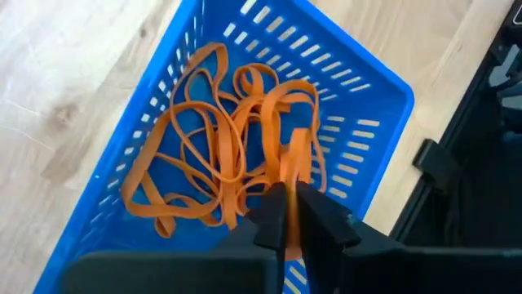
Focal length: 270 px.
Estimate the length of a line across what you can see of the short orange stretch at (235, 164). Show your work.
Actual size ≈ 9.3 cm
Endpoints: (208, 225), (276, 75)
Size in pixels = √((276 − 208)² + (225 − 75)²) = 165 px
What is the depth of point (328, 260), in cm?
6.6
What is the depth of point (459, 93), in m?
0.228
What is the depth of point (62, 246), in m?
0.084
